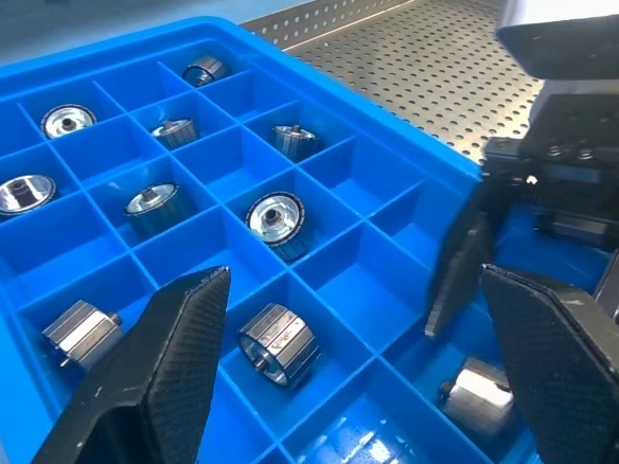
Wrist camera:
Question: In this picture, how far from the camera is point (84, 113)?
Options: 0.53 meters | 0.98 meters | 0.16 meters | 0.29 meters
Answer: 0.29 meters

Question: Distance of point (89, 327) from the lens?
Options: 0.11 meters | 0.04 meters | 0.07 meters | 0.18 meters
Answer: 0.18 meters

Question: Estimate the true distance between point (333, 462) and point (201, 60).
Options: 0.16 meters | 0.31 meters
Answer: 0.31 meters

Question: how much further is point (201, 60) than point (333, 462) from the cam
Options: 0.98 meters | 0.17 meters | 0.30 meters | 0.54 meters
Answer: 0.17 meters

